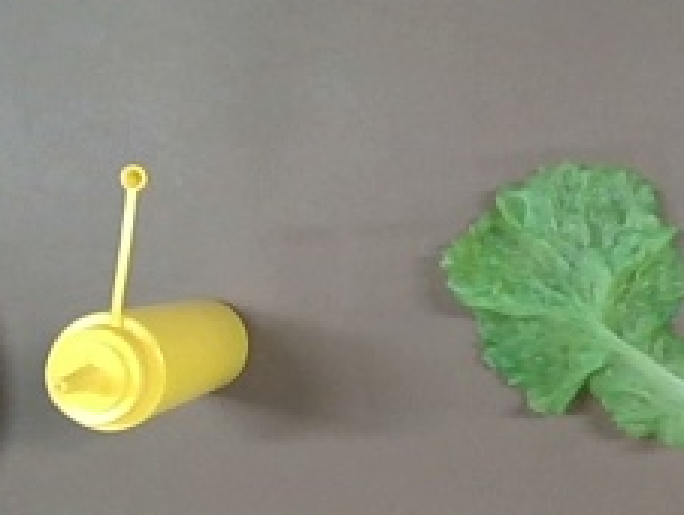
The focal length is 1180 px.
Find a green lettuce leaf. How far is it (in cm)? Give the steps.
Location: (567, 274)
Edge pixels: (526, 180), (645, 439)
Apparent size = sqrt((645 - 526)**2 + (439 - 180)**2) = 285 px
Actual size ~ 14.1 cm
Depth = focal length * actual size / apparent size = 1180 * 14.1 / 285 = 58.4 cm
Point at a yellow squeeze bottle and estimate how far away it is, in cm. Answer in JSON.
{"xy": [122, 365], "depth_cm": 45.1}
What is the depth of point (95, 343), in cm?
45.1
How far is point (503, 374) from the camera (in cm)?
59.7
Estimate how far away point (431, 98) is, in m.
0.59
